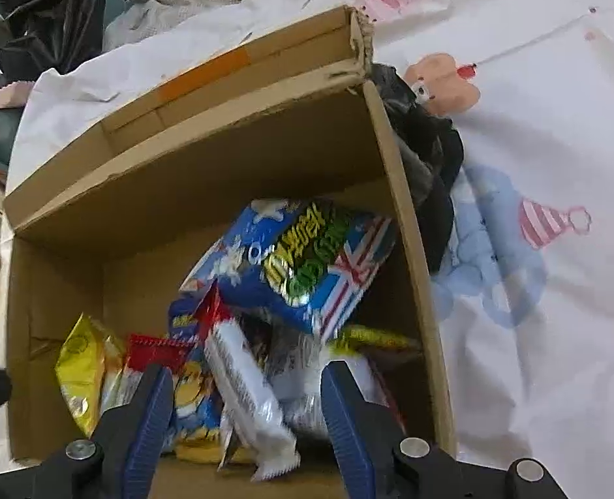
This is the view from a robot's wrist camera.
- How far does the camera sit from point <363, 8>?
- 426 mm
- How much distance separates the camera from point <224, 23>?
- 659 mm
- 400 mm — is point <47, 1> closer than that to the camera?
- no
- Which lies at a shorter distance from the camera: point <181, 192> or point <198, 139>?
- point <198, 139>
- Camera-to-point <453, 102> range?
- 315 mm
